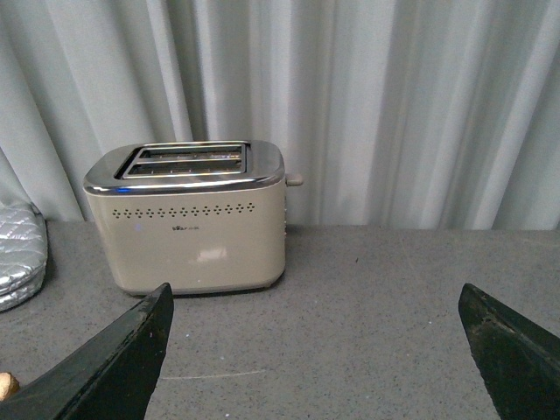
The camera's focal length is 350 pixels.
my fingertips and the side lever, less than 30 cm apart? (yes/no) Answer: no
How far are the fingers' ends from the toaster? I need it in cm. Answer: 34.7 cm
